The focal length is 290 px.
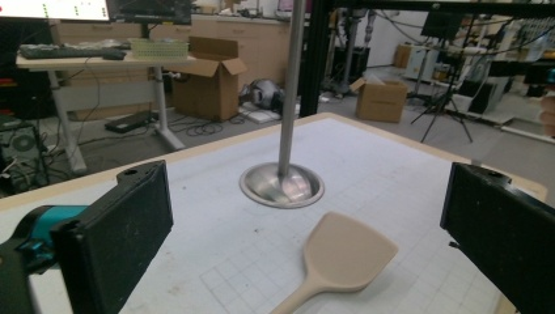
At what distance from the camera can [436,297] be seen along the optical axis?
31.4 centimetres

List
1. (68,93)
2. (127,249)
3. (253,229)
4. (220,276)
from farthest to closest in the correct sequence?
(68,93) > (253,229) > (220,276) > (127,249)

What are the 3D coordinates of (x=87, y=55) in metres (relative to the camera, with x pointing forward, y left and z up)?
(1.431, 0.968, 0.515)

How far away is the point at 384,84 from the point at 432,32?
1192mm

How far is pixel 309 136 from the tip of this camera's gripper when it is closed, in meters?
0.60

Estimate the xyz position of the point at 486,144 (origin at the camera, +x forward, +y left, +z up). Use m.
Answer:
(2.538, -1.877, 0.112)

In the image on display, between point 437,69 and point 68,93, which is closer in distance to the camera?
point 68,93

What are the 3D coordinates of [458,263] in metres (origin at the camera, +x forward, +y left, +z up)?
(0.362, -0.232, -0.137)

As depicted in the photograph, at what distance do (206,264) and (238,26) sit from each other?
287.5cm

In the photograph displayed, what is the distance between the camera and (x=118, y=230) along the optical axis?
0.06 m

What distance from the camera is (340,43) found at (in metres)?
4.07

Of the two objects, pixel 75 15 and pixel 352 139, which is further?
pixel 75 15

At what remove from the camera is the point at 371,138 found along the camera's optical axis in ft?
2.42

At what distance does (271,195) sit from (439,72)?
207.35 inches

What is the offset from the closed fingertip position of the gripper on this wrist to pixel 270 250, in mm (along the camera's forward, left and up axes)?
(245, 19, -111)

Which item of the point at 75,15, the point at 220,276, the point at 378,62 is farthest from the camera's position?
the point at 378,62

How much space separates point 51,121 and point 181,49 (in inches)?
60.07

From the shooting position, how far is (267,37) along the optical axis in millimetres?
3100

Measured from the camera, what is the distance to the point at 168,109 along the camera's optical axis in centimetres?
273.7

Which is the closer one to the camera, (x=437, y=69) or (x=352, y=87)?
(x=352, y=87)

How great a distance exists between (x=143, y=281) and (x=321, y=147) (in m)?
0.46

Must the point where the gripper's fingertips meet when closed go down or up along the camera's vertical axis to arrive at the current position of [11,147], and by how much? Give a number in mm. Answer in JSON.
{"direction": "up", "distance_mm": 53}

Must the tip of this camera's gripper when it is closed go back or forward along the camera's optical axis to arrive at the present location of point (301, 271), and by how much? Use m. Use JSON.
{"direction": "forward", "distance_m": 0.220}

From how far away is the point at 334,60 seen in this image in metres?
4.15

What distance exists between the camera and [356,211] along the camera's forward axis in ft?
1.47

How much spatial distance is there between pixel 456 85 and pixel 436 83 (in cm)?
142.3

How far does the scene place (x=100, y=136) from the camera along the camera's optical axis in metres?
2.08
